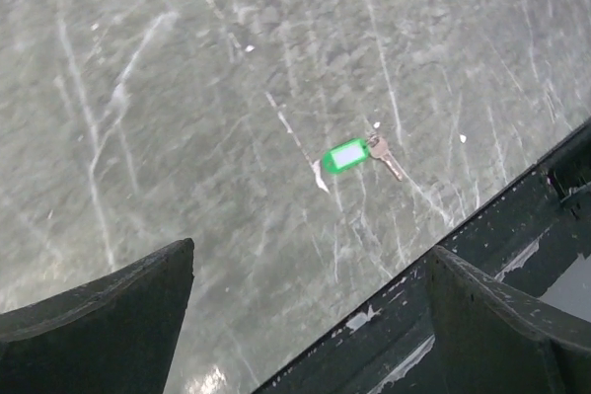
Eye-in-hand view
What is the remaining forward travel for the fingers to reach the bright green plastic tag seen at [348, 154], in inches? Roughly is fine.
8 in.
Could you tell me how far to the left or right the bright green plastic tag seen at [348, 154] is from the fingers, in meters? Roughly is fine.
Roughly 0.03 m to the right.
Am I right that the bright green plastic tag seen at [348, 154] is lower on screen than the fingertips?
No.
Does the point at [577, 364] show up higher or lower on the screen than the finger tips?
The point at [577, 364] is lower in the shot.
